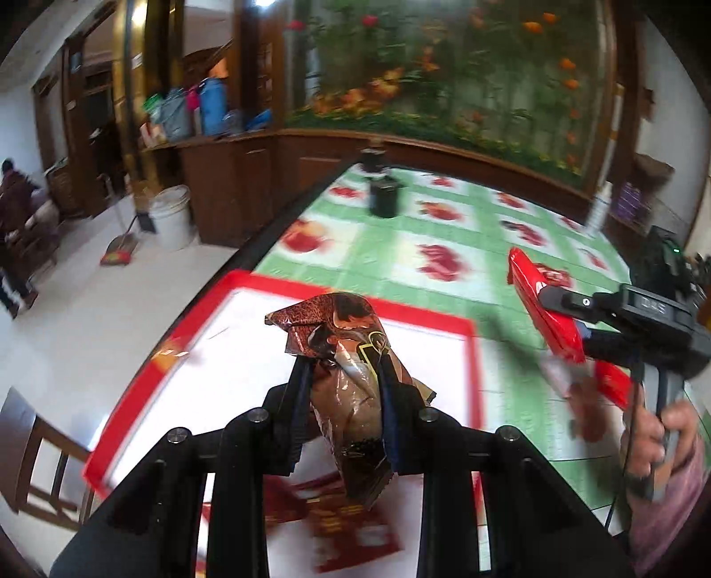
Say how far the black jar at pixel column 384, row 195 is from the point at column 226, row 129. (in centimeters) 133.9
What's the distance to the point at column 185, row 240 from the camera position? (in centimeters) 169.4
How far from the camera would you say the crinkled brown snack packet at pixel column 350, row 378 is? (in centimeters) 10.6
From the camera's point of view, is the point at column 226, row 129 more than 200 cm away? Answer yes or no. no
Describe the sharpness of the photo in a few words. Somewhat soft and blurry
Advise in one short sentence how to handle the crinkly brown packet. Grip it gently so the thin wrapper doesn't tear or its contents get crushed.
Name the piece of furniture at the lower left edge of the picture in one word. Chair
